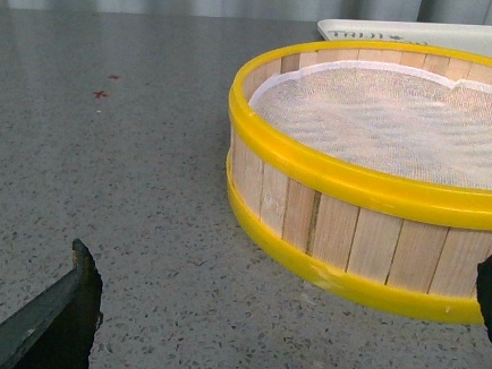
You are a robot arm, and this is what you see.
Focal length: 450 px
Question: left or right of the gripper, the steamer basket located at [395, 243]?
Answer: Right

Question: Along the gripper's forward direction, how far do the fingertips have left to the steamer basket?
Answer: 7.1 cm

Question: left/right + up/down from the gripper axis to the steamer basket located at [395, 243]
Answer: 5.3 cm to the right, then 4.6 cm down

